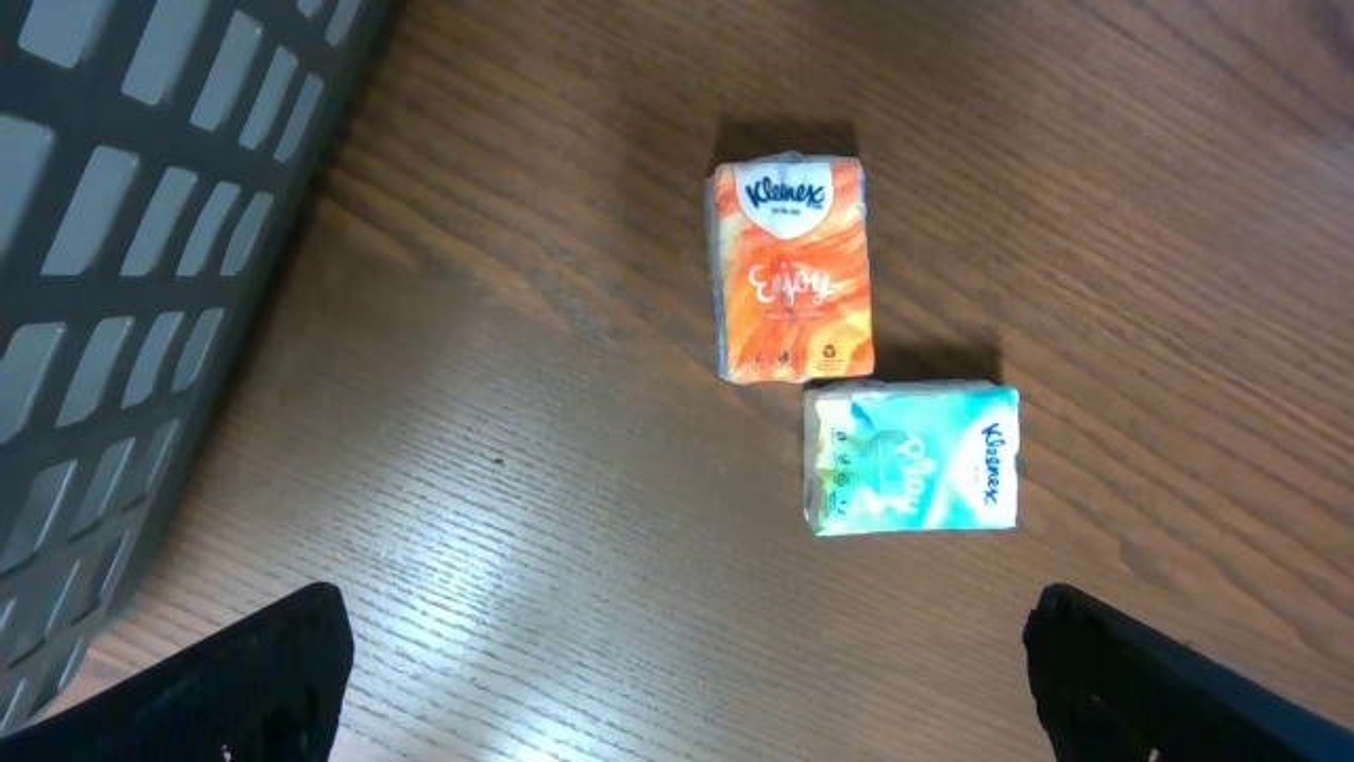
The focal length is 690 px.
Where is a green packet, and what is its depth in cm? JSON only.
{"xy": [910, 443], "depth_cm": 23.7}
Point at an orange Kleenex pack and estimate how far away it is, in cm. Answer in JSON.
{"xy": [783, 200], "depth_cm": 22.9}
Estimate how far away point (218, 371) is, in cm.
23.6
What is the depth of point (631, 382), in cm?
25.9
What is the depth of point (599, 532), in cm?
26.3
